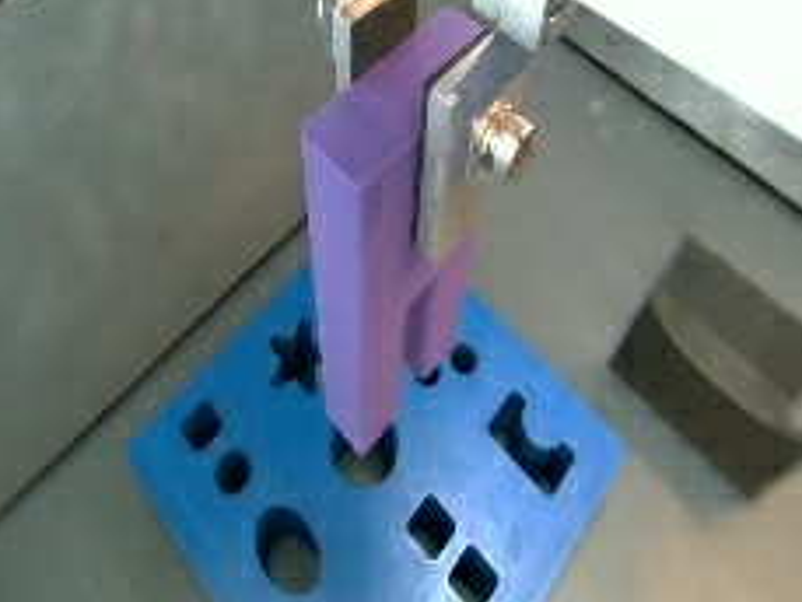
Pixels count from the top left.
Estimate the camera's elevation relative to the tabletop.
around 37.9 centimetres
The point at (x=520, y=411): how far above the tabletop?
around 4.4 centimetres
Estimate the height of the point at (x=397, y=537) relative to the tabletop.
around 5.0 centimetres
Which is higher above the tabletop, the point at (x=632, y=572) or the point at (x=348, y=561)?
the point at (x=348, y=561)
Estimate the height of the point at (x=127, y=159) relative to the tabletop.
around 11.2 centimetres
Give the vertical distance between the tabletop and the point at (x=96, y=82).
around 15.3 centimetres
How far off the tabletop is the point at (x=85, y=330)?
around 5.1 centimetres
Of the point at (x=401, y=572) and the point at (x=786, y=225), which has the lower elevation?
the point at (x=786, y=225)
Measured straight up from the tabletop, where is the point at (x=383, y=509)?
around 5.0 centimetres
